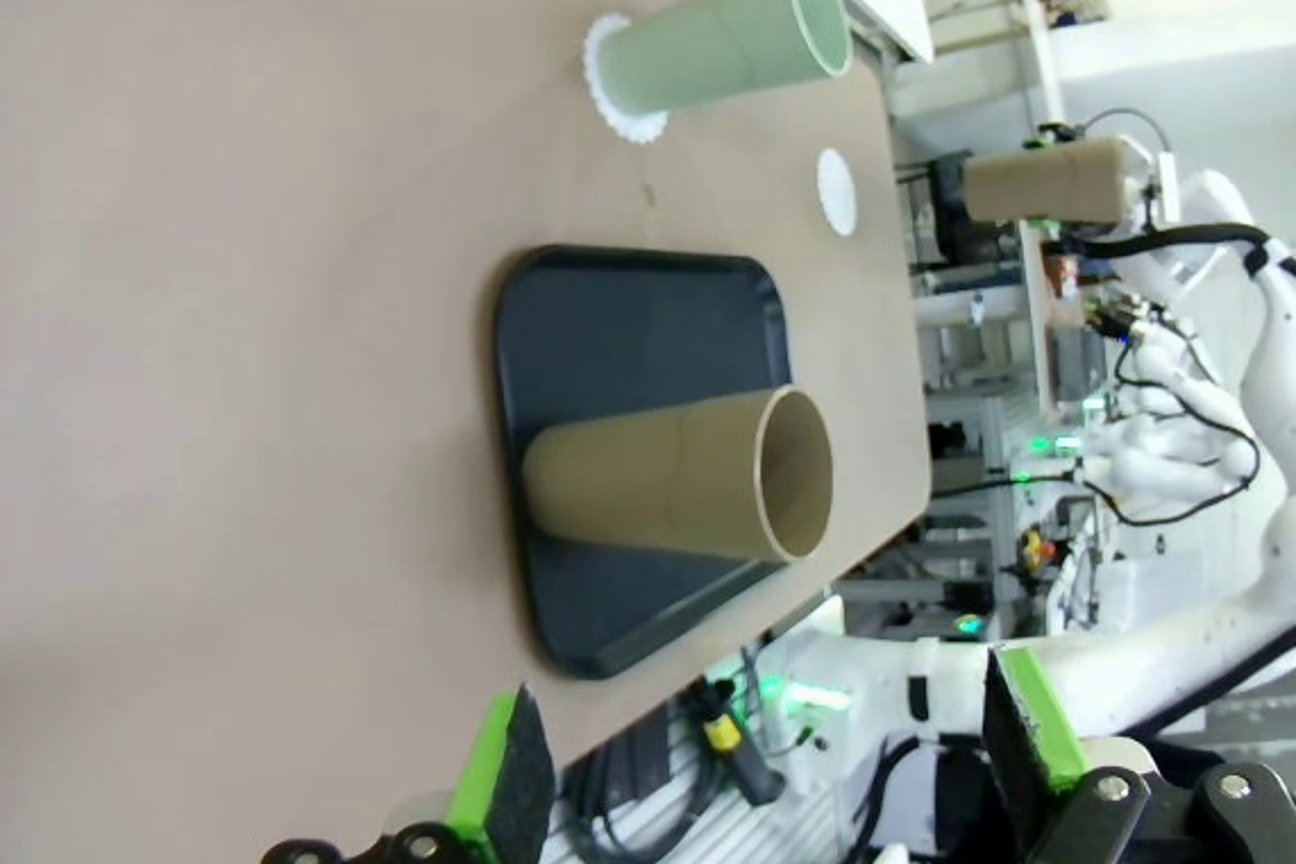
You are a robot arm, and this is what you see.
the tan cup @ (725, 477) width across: 7.1 centimeters
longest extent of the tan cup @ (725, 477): 16.5 centimeters
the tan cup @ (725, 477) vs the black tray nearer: The tan cup
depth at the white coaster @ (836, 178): 89.1 centimeters
